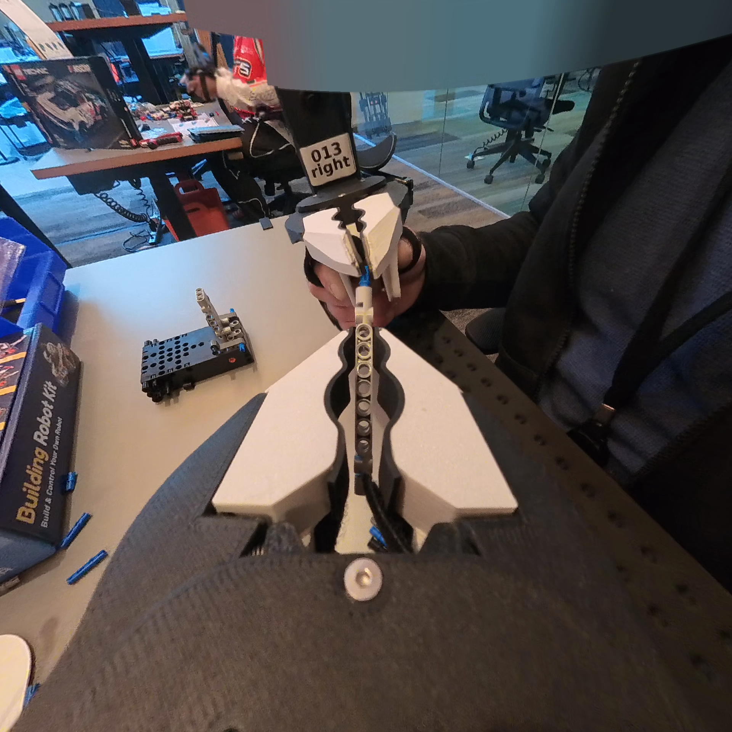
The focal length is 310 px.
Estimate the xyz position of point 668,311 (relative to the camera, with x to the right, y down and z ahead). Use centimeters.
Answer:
(18.8, -3.4, 19.0)

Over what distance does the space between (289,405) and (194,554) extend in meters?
0.042

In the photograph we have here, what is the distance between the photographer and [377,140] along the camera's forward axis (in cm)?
351.3

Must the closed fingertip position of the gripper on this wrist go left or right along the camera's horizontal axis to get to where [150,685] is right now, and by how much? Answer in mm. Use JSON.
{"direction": "left", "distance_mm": 28}

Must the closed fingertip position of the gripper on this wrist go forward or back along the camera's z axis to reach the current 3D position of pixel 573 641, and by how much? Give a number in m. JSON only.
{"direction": "back", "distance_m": 0.109}

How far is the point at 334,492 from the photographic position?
0.235ft

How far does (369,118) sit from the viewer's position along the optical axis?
11.549 feet

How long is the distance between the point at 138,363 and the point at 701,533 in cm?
50.1

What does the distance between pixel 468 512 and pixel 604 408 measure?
8.73 inches

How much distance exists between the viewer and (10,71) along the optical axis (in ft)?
3.709

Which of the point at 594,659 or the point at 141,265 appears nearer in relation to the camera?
the point at 594,659

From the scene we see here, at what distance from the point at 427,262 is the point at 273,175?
72.78 inches

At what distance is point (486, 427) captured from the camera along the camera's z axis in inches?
3.24

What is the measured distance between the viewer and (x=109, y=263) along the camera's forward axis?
512 mm

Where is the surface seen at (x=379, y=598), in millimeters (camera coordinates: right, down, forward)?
(2, 36, 47)

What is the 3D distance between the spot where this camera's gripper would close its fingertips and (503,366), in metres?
0.237

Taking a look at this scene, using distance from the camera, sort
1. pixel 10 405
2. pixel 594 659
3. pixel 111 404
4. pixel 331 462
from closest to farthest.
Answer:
pixel 594 659 < pixel 331 462 < pixel 10 405 < pixel 111 404

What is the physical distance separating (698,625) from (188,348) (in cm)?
43.1

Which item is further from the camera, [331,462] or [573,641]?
[331,462]

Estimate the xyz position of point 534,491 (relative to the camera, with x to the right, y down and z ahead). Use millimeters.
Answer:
(36, 27, 66)

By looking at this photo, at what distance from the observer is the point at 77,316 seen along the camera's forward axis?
42.0 centimetres

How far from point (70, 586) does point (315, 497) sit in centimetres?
26.8

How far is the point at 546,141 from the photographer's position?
289.6 centimetres

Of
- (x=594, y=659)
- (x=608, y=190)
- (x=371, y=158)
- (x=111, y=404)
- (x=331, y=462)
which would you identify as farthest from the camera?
(x=371, y=158)

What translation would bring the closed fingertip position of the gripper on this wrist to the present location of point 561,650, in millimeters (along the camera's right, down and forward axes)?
(27, 54, -110)

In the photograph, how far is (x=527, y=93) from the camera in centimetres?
233.2

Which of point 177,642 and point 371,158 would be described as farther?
point 371,158
